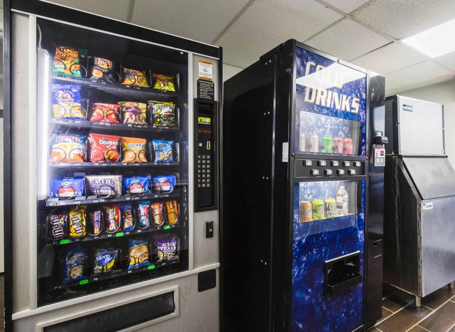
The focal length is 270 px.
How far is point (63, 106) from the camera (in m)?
1.12
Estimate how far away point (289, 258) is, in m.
1.22
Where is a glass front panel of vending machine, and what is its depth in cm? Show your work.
Position in the image: (109, 162)
Opposite edges: (109, 35), (109, 288)
Apparent span = 288 - 35 = 253 px
True span ~ 114.0 cm
Distance from the camera = focal length * true span / apparent span = 270 * 114.0 / 253 = 121.7 cm
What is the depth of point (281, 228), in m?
1.25
